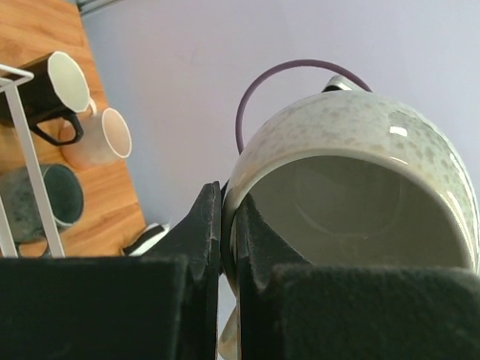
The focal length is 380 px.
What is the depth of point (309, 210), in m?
0.167
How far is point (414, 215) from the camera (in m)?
0.148
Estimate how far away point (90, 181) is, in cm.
67.0
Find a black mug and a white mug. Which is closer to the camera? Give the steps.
Black mug: at (56, 93), depth ≈ 45.9 cm
White mug: at (105, 144), depth ≈ 59.5 cm
Compare the depths: 45.9 < 59.5
Closer to the camera: black mug
